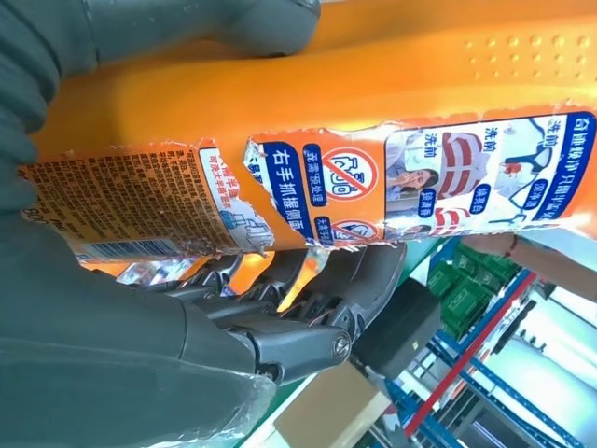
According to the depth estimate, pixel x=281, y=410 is 83.9 centimetres from the camera.
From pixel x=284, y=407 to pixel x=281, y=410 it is 0.9 centimetres.
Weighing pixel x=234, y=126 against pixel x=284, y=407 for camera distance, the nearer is pixel x=234, y=126.
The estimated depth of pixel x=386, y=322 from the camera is 86.8 centimetres.
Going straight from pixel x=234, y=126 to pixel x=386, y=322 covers 82.7 centimetres.
